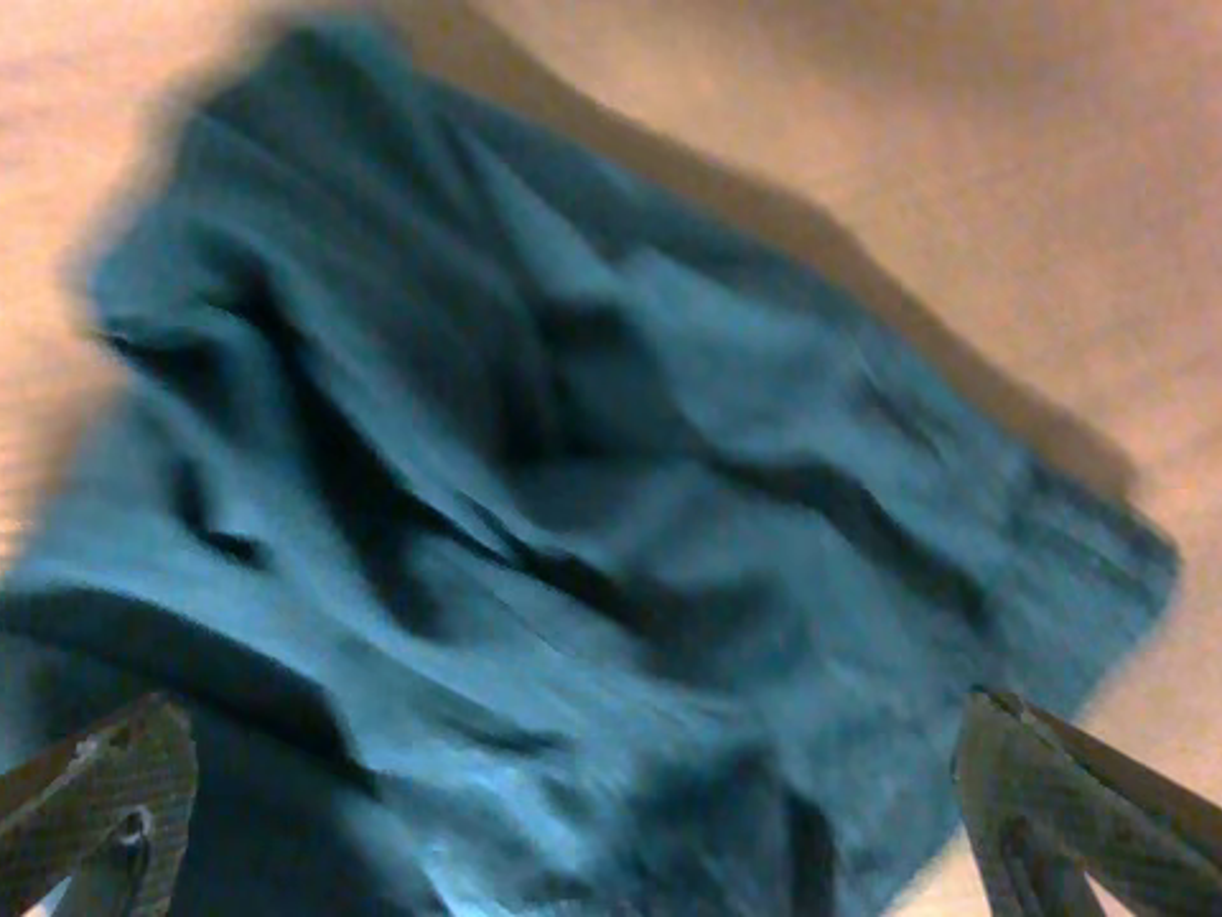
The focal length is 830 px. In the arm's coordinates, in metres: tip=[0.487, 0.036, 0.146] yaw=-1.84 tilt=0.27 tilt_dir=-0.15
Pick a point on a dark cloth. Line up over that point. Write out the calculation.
Dark cloth: at (566, 551)
Going straight down, the gripper lands at: (587, 493)
Error right in the picture ≈ -0.006 m
Error up in the picture ≈ -0.016 m
Picture right, in the arm's axes = (cos(yaw), sin(yaw)) = (cos(-1.84), sin(-1.84)) = (-0.266, -0.964)
Picture up, in the arm's axes = (-sin(yaw), cos(yaw)) = (0.964, -0.266)
Move = error right * picture right + error up * picture up = -0.006 * (-0.266, -0.964) + (-0.016) * (0.964, -0.266) = (-0.014, 0.010) m
New position = tip + move = (0.487, 0.036) + (-0.014, 0.010) = (0.473, 0.046) m
Distance to move = sqrt((-0.014)^2 + 0.010^2) = 0.017 m
Lined up already (within 0.02 m)? 0.017 < 0.02, so yes
